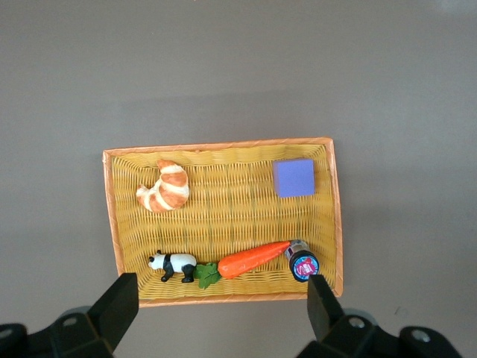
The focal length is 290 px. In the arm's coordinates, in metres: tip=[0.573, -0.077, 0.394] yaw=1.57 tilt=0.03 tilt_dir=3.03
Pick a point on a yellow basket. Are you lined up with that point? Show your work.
Yellow basket: pixel (234, 212)
Spot straight below the gripper: (235, 203)
Gap right in the picture ≈ -0.002 m
Gap up in the picture ≈ -0.018 m
Picture right, in the arm's axes = (cos(yaw), sin(yaw)) = (cos(1.57), sin(1.57)) = (0.001, 1.000)
Picture up, in the arm's axes = (-sin(yaw), cos(yaw)) = (-1.000, 0.001)
Move = gap right × picture right + gap up × picture up = -0.002 × (0.001, 1.000) + (-0.018) × (-1.000, 0.001) = (0.018, -0.002) m
New position = tip + move = (0.573, -0.077) + (0.018, -0.002) = (0.591, -0.079) m
Length of the move = √(0.018² + (-0.002)²) = 0.018 m
Lined up (within 0.02 m)? 0.018 < 0.02, so yes
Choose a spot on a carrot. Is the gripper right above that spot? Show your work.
Carrot: pixel (234, 265)
Spot straight below the gripper: (235, 203)
Gap right in the picture ≈ -0.004 m
Gap up in the picture ≈ -0.111 m
Picture right, in the arm's axes = (cos(yaw), sin(yaw)) = (cos(1.57), sin(1.57)) = (0.001, 1.000)
Picture up, in the arm's axes = (-sin(yaw), cos(yaw)) = (-1.000, 0.001)
Move = gap right × picture right + gap up × picture up = -0.004 × (0.001, 1.000) + (-0.111) × (-1.000, 0.001) = (0.111, -0.004) m
New position = tip + move = (0.573, -0.077) + (0.111, -0.004) = (0.684, -0.081) m
Length of the move = √(0.111² + (-0.004)²) = 0.111 m
Lined up (within 0.02 m)? 0.111 ≥ 0.02, so no
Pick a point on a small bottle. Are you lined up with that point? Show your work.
Small bottle: pixel (303, 262)
Spot straight below the gripper: (235, 203)
Gap right in the picture ≈ 0.113 m
Gap up in the picture ≈ -0.091 m
Picture right, in the arm's axes = (cos(yaw), sin(yaw)) = (cos(1.57), sin(1.57)) = (0.001, 1.000)
Picture up, in the arm's axes = (-sin(yaw), cos(yaw)) = (-1.000, 0.001)
Move = gap right × picture right + gap up × picture up = 0.113 × (0.001, 1.000) + (-0.091) × (-1.000, 0.001) = (0.091, 0.113) m
New position = tip + move = (0.573, -0.077) + (0.091, 0.113) = (0.664, 0.036) m
Length of the move = √(0.091² + 0.113²) = 0.145 m
Lined up (within 0.02 m)? 0.145 ≥ 0.02, so no
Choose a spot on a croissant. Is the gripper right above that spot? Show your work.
Croissant: pixel (168, 195)
Spot straight below the gripper: (235, 203)
Gap right in the picture ≈ -0.116 m
Gap up in the picture ≈ 0.022 m
Picture right, in the arm's axes = (cos(yaw), sin(yaw)) = (cos(1.57), sin(1.57)) = (0.001, 1.000)
Picture up, in the arm's axes = (-sin(yaw), cos(yaw)) = (-1.000, 0.001)
Move = gap right × picture right + gap up × picture up = -0.116 × (0.001, 1.000) + 0.022 × (-1.000, 0.001) = (-0.022, -0.116) m
New position = tip + move = (0.573, -0.077) + (-0.022, -0.116) = (0.551, -0.193) m
Length of the move = √((-0.022)² + (-0.116)²) = 0.118 m
Lined up (within 0.02 m)? 0.118 ≥ 0.02, so no
